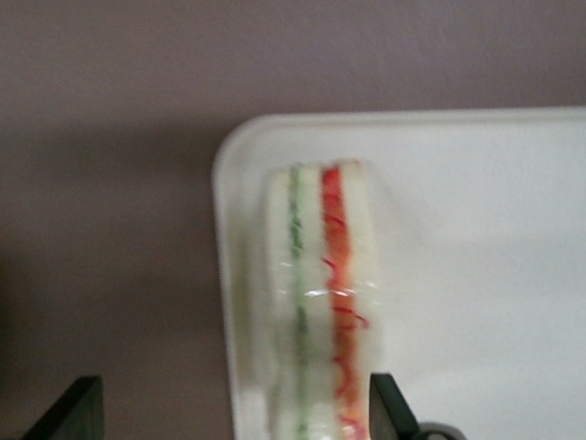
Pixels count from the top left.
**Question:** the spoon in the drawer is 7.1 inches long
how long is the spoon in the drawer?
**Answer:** the spoon is 7.1 inches long.

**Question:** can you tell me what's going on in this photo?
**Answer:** a blurry close-up from above shows a plastic-wrapped item with pale, green and red layers, like a sandwich, in a white tray, with dark gripper fingers at the bottom edge.

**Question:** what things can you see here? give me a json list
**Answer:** ["wrapped layered sandwich", "white tray", "brownish surface", "dark gripper fingers"]

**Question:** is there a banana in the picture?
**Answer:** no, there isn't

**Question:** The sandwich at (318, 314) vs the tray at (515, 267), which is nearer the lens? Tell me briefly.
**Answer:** The sandwich, by the look of it.

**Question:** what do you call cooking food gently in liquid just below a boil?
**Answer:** simmering

